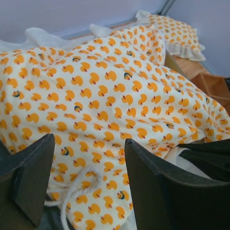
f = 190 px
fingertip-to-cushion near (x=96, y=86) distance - 13.3 cm
